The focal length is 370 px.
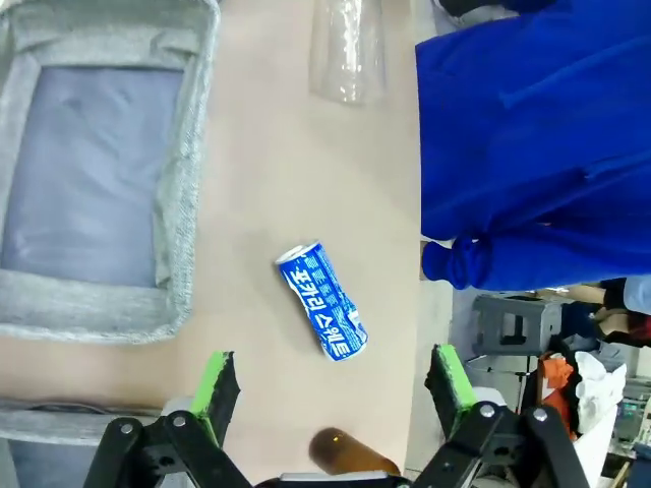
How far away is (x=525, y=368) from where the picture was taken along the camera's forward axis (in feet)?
5.07

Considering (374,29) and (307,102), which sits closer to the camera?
(307,102)

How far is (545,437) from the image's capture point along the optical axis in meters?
0.07

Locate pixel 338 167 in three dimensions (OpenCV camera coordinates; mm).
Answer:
(15, -102, 436)

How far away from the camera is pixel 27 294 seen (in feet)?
0.81

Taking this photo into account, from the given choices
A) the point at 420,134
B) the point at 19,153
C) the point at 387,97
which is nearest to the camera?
the point at 19,153

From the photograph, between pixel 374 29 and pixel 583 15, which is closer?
pixel 583 15

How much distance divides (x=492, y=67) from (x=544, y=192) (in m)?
0.19

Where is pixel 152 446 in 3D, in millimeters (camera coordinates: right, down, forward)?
(-47, 53, 81)

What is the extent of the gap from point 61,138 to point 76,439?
0.27 meters

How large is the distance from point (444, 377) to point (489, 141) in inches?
16.99

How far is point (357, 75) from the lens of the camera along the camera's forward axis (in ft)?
1.51

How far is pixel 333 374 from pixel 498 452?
0.34 metres

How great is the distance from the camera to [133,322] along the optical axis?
274 millimetres

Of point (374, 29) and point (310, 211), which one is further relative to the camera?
point (374, 29)

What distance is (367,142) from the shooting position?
460 mm

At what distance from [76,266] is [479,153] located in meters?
0.51

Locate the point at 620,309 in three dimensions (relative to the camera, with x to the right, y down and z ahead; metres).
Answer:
(1.879, 0.368, 1.765)

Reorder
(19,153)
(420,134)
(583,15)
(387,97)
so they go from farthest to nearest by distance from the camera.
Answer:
(420,134) → (387,97) → (583,15) → (19,153)

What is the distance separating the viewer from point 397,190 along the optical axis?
0.48 meters

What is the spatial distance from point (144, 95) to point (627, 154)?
0.55 m

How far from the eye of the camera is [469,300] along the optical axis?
1.78 m

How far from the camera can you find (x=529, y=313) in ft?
5.23
